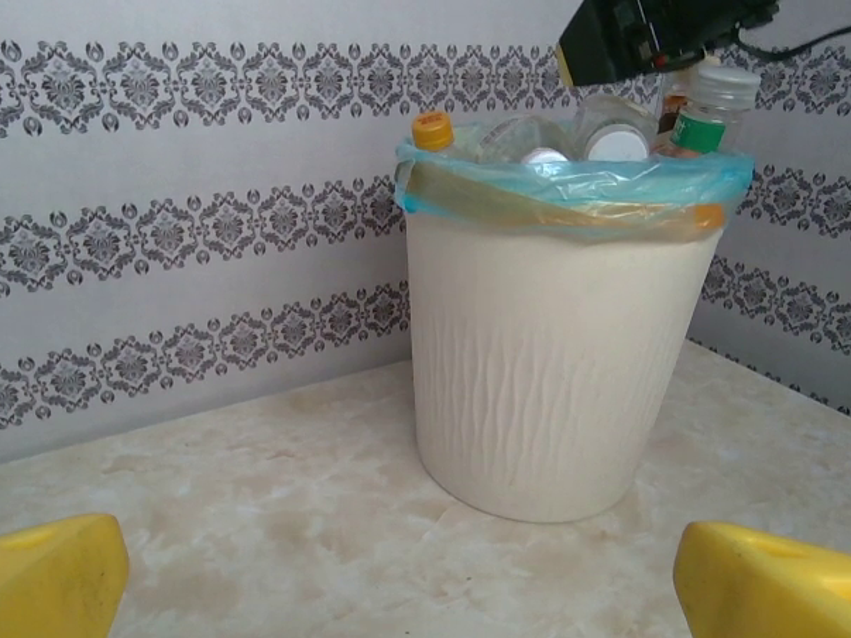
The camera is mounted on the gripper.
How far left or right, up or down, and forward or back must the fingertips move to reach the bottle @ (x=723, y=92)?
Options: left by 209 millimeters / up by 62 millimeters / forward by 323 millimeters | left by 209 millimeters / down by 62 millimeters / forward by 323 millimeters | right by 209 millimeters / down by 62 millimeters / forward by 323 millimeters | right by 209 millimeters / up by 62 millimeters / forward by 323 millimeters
right by 209 millimeters / up by 62 millimeters / forward by 323 millimeters
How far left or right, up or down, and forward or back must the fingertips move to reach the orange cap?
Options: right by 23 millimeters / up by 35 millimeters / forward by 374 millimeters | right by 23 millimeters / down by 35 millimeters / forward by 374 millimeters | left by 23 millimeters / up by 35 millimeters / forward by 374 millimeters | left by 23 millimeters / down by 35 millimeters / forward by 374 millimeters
right by 23 millimeters / up by 35 millimeters / forward by 374 millimeters
